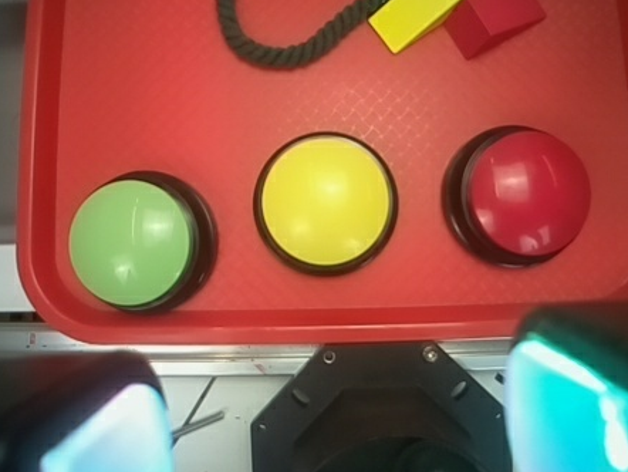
Question: Compute the depth of the tray at pixel x=338, y=312 in camera coordinates. (Unit: centimetres) Just the number.
Answer: 29.5

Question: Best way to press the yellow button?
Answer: Close the gripper and push straight down on the middle of the dome.

Question: If you measured straight from pixel x=567, y=165 to the tray at pixel x=338, y=312 with a ruler, what would you get (centimetres)? Just the number.
Answer: 16.2

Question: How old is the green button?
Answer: I can't tell its age from a photo.

Question: what's the real distance pixel x=497, y=250 to the green button at pixel x=134, y=242
(Unit: centimetres) Just the number.
Answer: 20.9

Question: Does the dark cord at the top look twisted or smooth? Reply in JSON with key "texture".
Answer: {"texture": "twisted"}

